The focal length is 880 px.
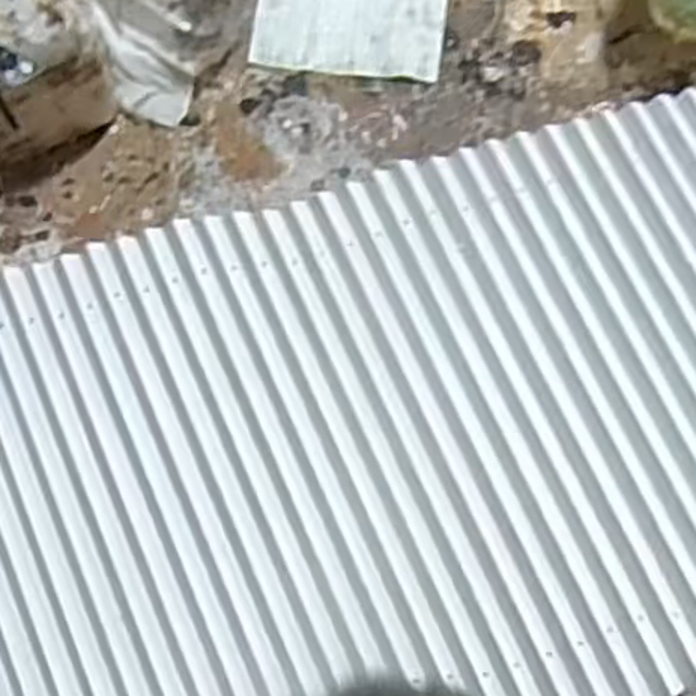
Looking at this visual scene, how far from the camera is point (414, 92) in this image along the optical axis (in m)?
0.65

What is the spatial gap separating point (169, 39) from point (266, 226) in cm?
22.2

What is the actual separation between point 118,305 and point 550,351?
0.22 metres

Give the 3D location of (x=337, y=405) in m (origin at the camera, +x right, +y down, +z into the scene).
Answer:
(-0.006, 0.030, 0.451)

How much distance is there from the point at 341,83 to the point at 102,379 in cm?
30.0

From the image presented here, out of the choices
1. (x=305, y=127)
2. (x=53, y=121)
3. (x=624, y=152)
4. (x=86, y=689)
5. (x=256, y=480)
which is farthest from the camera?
(x=305, y=127)

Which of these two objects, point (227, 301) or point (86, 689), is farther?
point (227, 301)

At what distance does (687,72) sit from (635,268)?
0.782ft

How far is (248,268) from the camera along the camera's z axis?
0.47 metres

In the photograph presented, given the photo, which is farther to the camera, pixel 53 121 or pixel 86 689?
pixel 53 121

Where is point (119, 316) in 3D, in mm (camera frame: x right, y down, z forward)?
(-120, -16, 459)

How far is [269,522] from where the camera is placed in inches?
16.71

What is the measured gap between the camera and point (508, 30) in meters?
0.67

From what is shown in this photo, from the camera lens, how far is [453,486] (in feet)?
1.44

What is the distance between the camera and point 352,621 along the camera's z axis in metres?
0.41

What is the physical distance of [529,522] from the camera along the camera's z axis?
43.5 centimetres

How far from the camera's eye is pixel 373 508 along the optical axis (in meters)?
0.43

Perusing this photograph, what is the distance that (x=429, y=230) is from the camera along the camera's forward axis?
0.49 meters

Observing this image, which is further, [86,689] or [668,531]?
[668,531]

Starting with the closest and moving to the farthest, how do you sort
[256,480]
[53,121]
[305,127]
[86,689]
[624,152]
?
[86,689] < [256,480] < [624,152] < [53,121] < [305,127]

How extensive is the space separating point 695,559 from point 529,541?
0.08 meters

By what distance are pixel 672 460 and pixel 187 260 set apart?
0.26 meters

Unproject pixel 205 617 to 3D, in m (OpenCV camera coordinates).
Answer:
(-0.068, 0.129, 0.405)
